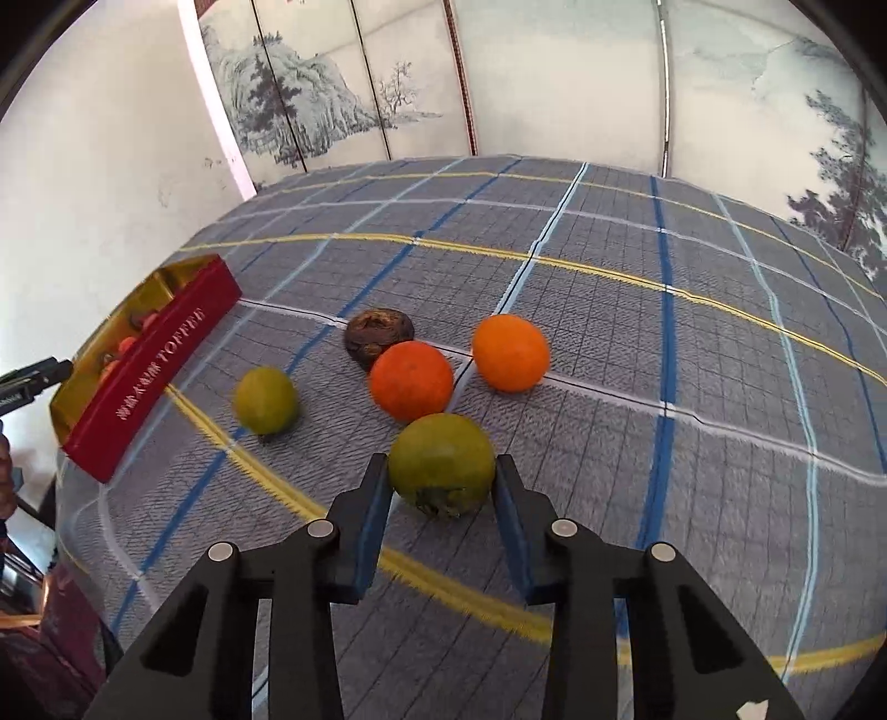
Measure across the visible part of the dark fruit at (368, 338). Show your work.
Actual size: about 3.7 cm
Edges: (348, 353), (404, 313)
Size in pixels = sqrt((404 - 348)^2 + (353 - 313)^2) = 69 px
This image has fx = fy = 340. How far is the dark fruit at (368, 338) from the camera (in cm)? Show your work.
Depth = focal length * actual size / size in pixels = 340 * 3.7 / 69 = 18.2 cm
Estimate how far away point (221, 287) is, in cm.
26.1
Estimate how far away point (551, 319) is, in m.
0.191
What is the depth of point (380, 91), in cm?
84.8
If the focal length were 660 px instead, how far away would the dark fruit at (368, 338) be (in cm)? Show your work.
Depth = focal length * actual size / size in pixels = 660 * 3.7 / 69 = 35.4 cm
